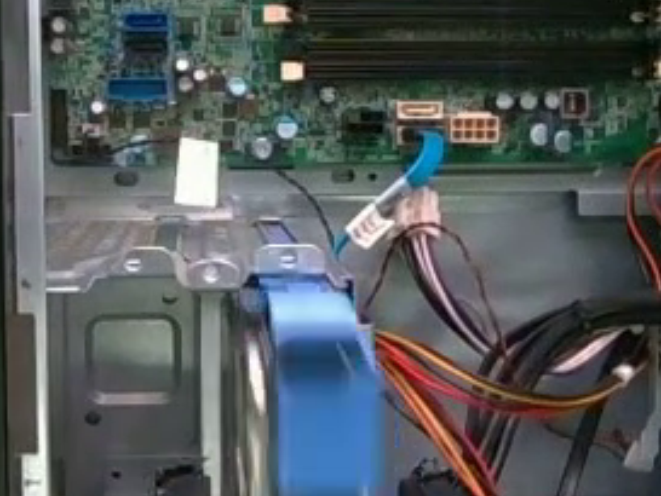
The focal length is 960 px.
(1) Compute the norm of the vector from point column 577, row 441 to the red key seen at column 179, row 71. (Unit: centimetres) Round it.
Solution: Not in view
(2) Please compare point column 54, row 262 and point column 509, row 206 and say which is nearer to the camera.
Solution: Point column 54, row 262
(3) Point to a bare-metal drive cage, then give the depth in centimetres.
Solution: column 115, row 383, 38 centimetres
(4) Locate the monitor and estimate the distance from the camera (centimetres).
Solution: Monitor not visible
